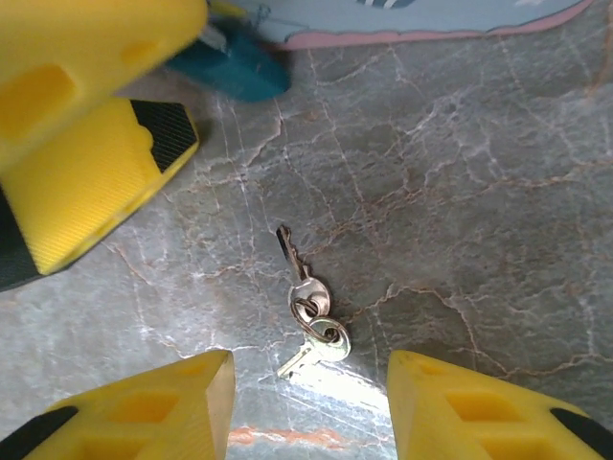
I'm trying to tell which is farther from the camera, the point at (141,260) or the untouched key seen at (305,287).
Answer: The point at (141,260) is the farther one.
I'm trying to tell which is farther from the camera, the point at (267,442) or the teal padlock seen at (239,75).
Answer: The point at (267,442) is the farther one.
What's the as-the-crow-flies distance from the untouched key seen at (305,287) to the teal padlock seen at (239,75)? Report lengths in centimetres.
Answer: approx 6.2 centimetres
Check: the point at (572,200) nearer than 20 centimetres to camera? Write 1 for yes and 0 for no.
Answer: 1
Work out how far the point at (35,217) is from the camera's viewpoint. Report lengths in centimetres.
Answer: Approximately 10.5 centimetres.
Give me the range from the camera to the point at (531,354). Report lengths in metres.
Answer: The camera is 0.084 metres from the point at (531,354).
